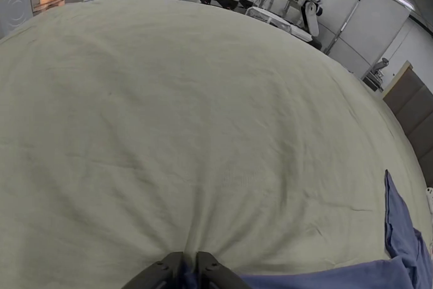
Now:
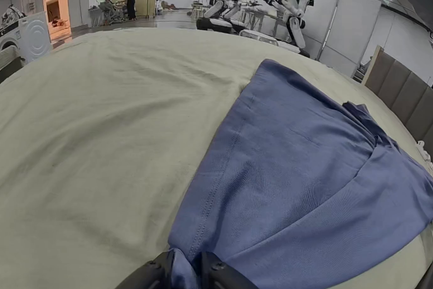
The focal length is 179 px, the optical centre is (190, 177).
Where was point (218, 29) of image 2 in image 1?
[223, 2]
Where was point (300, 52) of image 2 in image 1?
[311, 41]
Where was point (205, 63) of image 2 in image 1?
[160, 101]
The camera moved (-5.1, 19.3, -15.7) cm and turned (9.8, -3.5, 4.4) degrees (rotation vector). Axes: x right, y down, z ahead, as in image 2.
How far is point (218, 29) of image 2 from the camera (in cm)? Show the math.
Same point in image 1: (223, 2)
Lens distortion: too large to triangulate
Depth by eye ≈ 268.9 cm
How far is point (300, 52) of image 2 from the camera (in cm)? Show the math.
Same point in image 1: (311, 41)
Lens distortion: too large to triangulate
Depth by eye ≈ 177.3 cm
